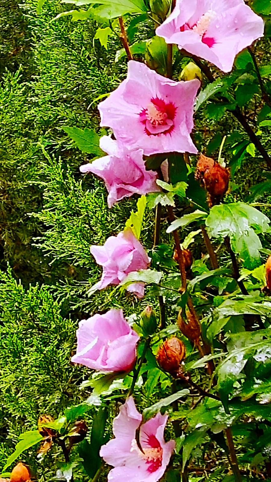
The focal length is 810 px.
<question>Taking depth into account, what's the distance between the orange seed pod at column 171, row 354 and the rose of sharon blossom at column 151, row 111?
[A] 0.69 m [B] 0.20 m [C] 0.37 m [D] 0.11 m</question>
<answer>B</answer>
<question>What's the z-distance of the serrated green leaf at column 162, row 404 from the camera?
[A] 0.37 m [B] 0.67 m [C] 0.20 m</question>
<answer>B</answer>
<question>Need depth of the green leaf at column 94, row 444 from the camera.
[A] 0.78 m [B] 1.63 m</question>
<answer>A</answer>
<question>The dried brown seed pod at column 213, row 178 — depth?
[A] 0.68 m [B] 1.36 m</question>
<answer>A</answer>
